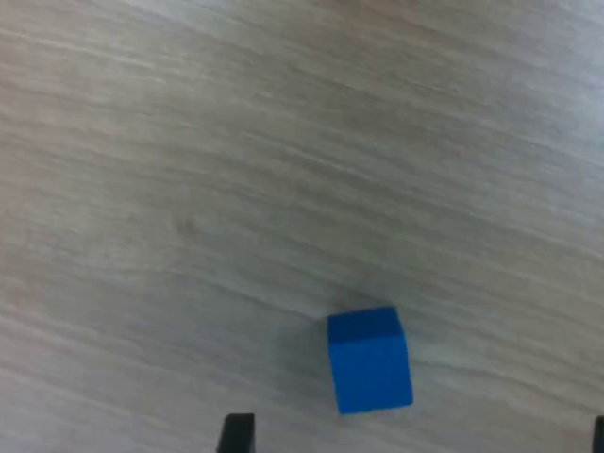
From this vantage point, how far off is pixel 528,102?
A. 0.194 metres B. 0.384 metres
A
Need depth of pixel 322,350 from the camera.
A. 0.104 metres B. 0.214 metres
B
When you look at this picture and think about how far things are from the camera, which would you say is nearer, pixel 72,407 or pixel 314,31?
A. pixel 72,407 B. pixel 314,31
B
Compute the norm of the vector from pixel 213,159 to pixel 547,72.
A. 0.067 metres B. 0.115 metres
B
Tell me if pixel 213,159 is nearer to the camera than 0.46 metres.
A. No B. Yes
B
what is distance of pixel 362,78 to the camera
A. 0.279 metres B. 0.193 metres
B
